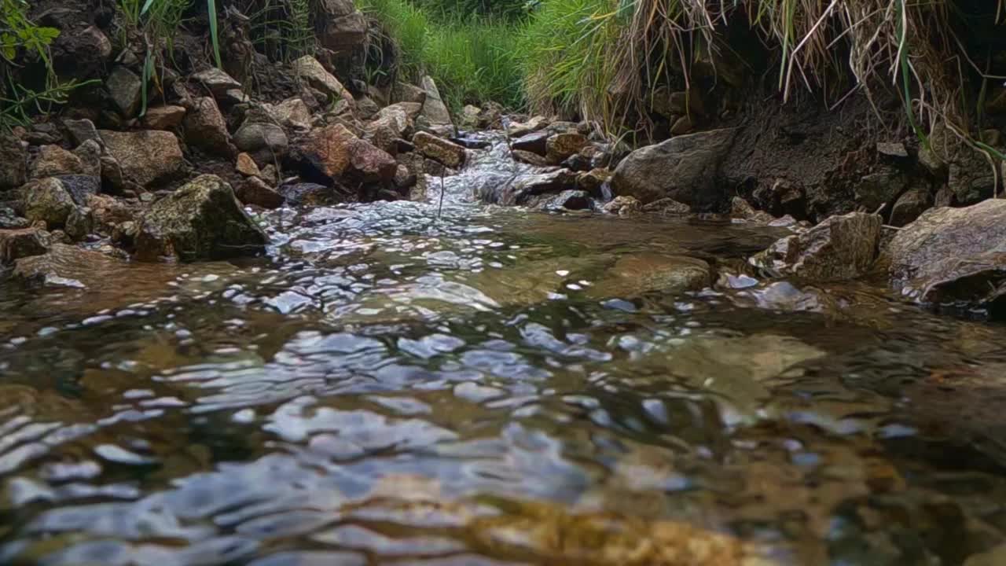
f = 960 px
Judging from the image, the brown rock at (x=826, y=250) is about 22 centimetres long.
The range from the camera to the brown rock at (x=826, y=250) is 163 centimetres.
